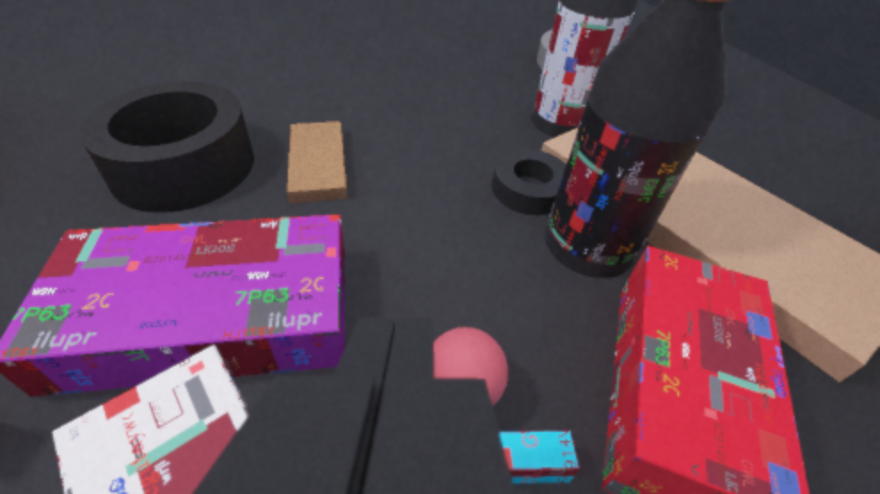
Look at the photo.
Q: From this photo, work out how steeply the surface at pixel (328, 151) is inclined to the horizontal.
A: 0°
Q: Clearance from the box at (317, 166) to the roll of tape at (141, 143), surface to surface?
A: 3.1 cm
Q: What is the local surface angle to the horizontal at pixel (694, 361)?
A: 0°
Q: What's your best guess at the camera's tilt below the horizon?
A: 48°
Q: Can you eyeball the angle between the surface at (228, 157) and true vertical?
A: 0°
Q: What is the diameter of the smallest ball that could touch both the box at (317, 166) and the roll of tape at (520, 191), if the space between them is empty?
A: 11.7 cm
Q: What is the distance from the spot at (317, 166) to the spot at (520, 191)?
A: 16.1 cm
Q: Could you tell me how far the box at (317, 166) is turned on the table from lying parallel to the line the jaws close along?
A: 79°
